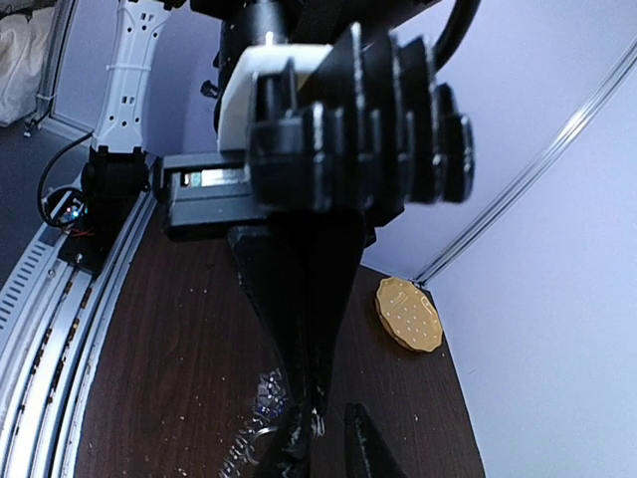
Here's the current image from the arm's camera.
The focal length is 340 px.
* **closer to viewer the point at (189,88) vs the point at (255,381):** The point at (255,381).
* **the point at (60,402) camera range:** 264 mm.
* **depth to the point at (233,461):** 337 mm.
